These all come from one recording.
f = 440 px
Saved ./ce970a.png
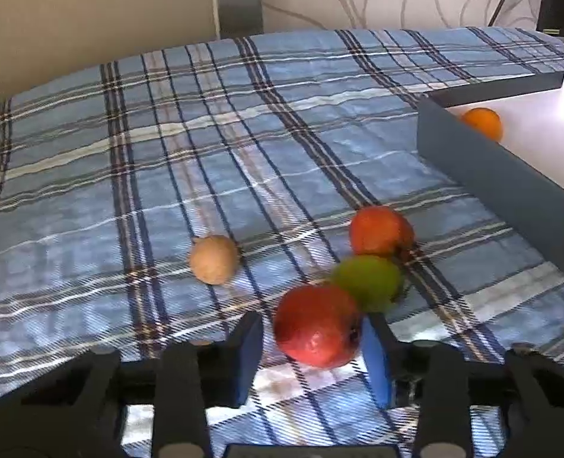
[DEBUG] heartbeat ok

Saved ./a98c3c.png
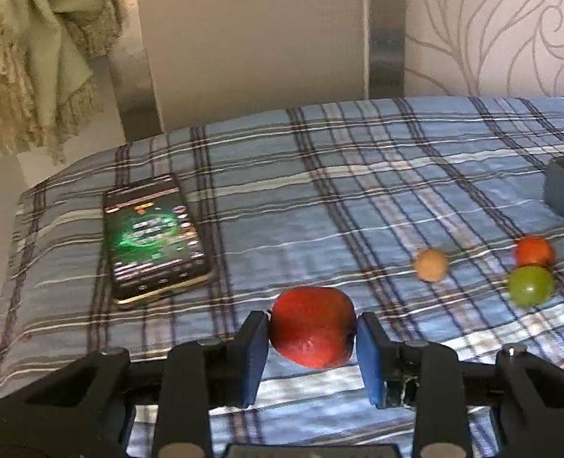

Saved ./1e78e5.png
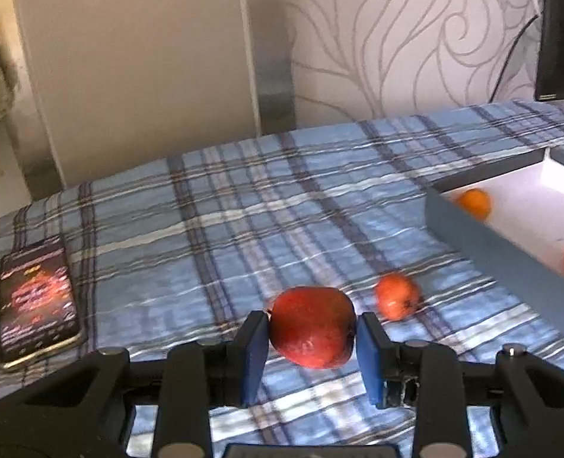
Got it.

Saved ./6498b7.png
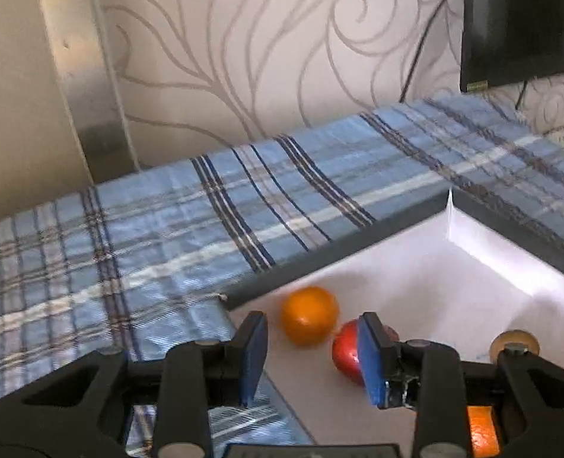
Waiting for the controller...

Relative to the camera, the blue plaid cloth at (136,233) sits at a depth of 357 millimeters.
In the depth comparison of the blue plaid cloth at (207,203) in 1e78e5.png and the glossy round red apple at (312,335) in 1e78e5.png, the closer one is the glossy round red apple.
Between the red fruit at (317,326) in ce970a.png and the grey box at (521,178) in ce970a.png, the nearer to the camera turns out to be the red fruit.
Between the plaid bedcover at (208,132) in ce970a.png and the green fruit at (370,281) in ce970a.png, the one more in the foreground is the green fruit.
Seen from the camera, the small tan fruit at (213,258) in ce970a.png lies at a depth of 203 millimeters.
